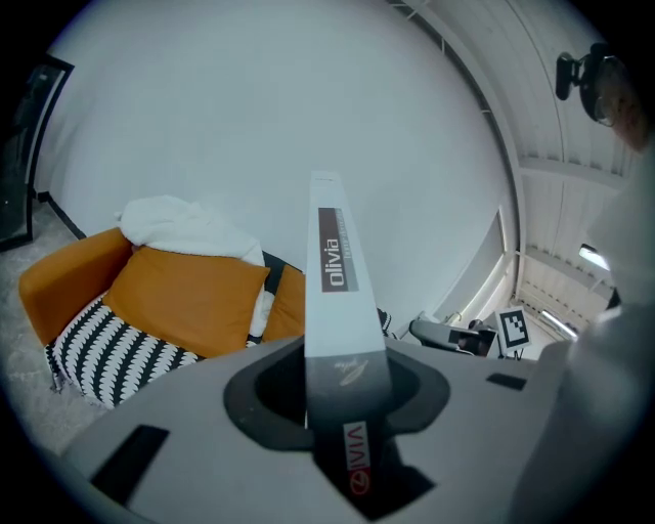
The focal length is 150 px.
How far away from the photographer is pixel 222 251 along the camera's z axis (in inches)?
19.33

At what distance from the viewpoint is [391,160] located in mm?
707

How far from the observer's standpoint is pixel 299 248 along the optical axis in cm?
75.5

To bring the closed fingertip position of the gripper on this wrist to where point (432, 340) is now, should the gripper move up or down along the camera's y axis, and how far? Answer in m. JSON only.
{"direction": "down", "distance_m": 0.063}

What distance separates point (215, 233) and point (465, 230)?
1.722m

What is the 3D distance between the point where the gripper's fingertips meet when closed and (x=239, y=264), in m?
0.540

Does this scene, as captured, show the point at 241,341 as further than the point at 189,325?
Yes

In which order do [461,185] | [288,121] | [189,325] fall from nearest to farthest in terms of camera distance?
[189,325] → [288,121] → [461,185]

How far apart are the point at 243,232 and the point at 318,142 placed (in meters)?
0.525

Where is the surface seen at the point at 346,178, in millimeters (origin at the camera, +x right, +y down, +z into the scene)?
(86, -396, 692)

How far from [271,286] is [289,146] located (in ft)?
2.063

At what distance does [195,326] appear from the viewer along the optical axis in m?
0.350

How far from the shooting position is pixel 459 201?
0.938m

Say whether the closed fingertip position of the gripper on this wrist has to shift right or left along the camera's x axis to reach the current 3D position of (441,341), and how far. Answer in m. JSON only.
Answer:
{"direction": "right", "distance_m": 0.153}

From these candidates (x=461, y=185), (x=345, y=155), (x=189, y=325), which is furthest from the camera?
(x=461, y=185)

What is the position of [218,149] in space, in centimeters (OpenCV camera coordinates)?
(-46.6, -47.0, 48.8)

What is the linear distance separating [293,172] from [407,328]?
157.7 cm

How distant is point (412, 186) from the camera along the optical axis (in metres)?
0.798

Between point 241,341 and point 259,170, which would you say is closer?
point 241,341

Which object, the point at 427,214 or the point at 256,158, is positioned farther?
the point at 427,214

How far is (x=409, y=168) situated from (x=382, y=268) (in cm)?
62.8

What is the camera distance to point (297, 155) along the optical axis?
59.4 cm

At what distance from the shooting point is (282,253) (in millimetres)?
740

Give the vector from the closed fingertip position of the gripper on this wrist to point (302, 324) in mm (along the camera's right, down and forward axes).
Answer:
(-118, 217, 505)

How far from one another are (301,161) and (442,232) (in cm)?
107.7

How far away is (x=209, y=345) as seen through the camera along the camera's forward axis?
1.158 ft

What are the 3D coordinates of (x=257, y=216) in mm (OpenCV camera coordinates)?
(-319, -198, 644)
